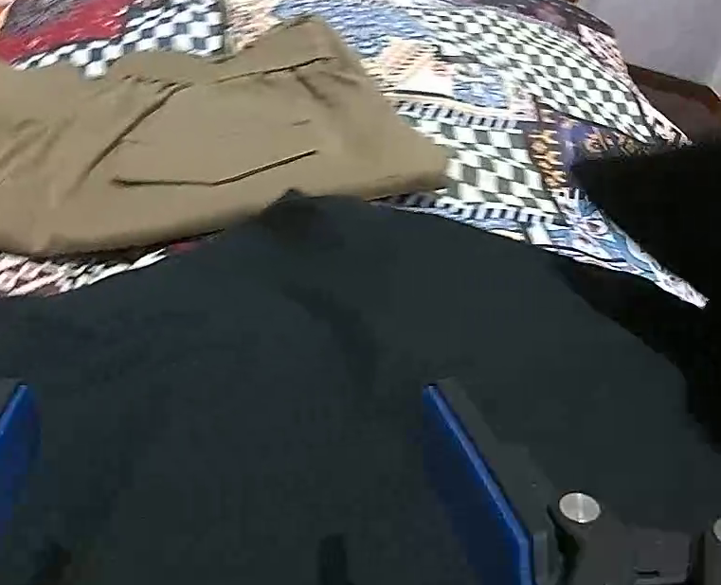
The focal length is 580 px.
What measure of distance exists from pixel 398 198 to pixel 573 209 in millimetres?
142

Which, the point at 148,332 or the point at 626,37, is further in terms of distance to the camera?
the point at 626,37

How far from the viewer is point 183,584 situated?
0.162 m

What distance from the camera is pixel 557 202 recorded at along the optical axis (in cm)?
39.3

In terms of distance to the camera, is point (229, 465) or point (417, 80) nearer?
point (229, 465)

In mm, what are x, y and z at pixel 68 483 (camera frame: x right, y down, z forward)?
(-97, 69, 176)

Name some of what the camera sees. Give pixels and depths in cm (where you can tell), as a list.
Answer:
- black pants (225, 383): 20.8 cm
- folded khaki garment (148, 137): 32.6 cm
- patchwork-covered bed (461, 23)

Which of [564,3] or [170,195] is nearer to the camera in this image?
[170,195]

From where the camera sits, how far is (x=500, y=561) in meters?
0.083

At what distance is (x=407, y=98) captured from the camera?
0.404 meters

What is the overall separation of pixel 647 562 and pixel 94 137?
343 mm

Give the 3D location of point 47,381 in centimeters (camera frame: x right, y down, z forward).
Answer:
(-11.6, 3.6, 19.7)

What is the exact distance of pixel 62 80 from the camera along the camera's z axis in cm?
35.9

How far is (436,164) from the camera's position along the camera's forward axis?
32.6cm

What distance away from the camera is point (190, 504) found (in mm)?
180

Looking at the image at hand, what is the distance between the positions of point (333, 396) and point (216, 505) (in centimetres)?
5.8

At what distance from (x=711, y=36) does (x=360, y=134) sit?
7.470 feet

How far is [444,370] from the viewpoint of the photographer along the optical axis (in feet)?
0.735
